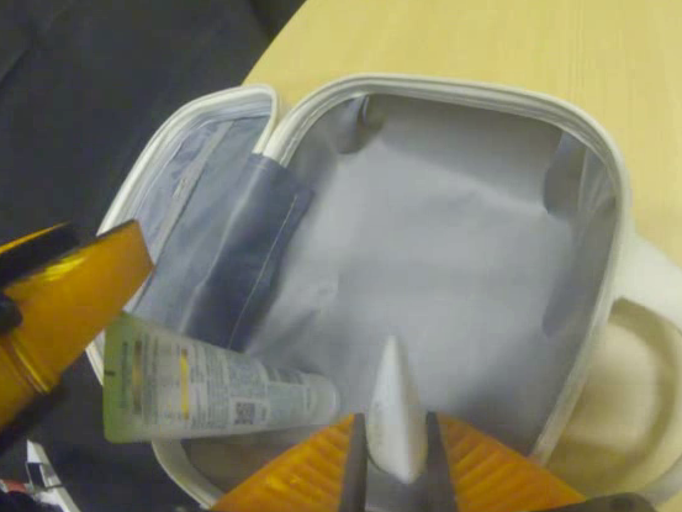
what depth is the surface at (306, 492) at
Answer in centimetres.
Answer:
Roughly 8.7 cm.
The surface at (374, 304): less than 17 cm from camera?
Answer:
No.
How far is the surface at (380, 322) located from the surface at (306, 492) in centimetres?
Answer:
Roughly 15.6 cm.
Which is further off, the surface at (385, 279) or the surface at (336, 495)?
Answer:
The surface at (385, 279).
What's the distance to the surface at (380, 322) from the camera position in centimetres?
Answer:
Roughly 23.8 cm.
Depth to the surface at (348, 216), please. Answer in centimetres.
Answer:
Roughly 26.4 cm.
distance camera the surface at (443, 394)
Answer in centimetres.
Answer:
Roughly 20.6 cm.
